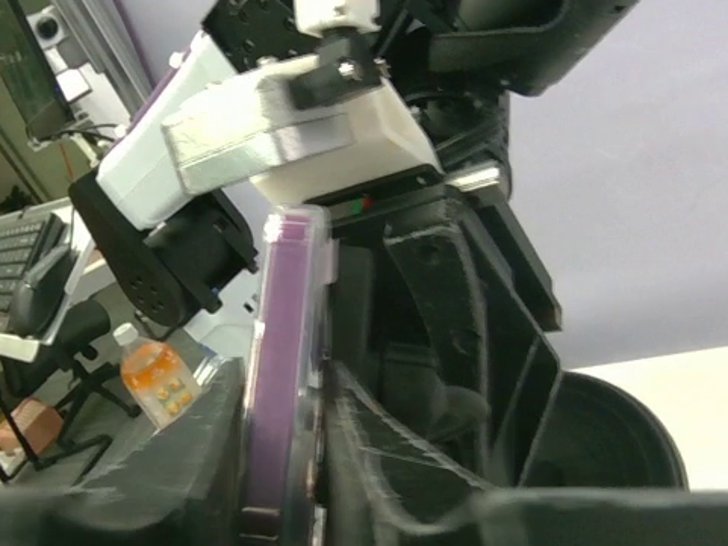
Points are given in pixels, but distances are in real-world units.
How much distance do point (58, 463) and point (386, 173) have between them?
2.99 metres

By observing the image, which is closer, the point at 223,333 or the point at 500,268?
the point at 500,268

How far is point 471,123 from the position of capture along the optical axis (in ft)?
0.86

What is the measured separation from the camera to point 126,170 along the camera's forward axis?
0.42 meters

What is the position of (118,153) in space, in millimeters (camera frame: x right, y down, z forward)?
(-163, -79, 421)

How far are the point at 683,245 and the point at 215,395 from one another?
0.68 metres

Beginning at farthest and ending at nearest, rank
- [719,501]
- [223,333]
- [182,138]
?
[223,333]
[182,138]
[719,501]

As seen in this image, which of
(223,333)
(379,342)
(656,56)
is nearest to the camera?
(379,342)

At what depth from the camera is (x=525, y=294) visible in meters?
0.25

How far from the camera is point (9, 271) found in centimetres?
70.5

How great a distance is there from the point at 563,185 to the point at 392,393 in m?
0.53

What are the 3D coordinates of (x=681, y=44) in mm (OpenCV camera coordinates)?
(269, -195, 600)

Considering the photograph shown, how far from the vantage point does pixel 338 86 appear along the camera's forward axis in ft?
0.55

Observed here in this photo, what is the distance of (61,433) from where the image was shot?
2.90 meters

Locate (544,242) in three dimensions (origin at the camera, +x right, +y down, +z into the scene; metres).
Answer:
(0.192, -0.032, 0.739)

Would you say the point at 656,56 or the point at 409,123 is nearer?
the point at 409,123

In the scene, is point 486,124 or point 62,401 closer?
point 486,124

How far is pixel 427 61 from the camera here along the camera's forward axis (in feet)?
0.87

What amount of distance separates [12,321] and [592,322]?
63.3 centimetres

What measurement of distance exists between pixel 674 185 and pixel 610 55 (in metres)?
0.14

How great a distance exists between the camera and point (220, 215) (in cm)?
48.5

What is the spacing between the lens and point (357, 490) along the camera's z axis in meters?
0.08

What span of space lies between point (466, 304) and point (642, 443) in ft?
0.42
